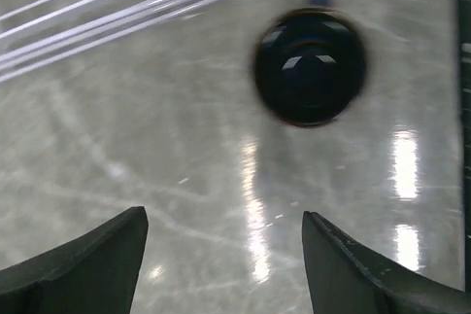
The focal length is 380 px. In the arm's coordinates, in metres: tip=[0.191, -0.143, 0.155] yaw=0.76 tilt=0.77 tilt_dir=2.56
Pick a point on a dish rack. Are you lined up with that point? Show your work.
Dish rack: at (18, 6)
Where the gripper would land, going straight down: (274, 173)
Offset right in the picture ≈ -0.218 m
Offset up in the picture ≈ 0.133 m
Picture right, in the arm's axes = (cos(yaw), sin(yaw)) = (cos(0.76), sin(0.76)) = (0.725, 0.689)
Picture up, in the arm's axes = (-sin(yaw), cos(yaw)) = (-0.689, 0.725)
Move = offset right * picture right + offset up * picture up = -0.218 * (0.725, 0.689) + 0.133 * (-0.689, 0.725) = (-0.250, -0.054) m
Goal = tip + move = (0.191, -0.143) + (-0.250, -0.054) = (-0.059, -0.197) m
Distance to move = sqrt((-0.250)^2 + (-0.054)^2) = 0.256 m
Lined up (within 0.02 m)? 0.256 >= 0.02, so no
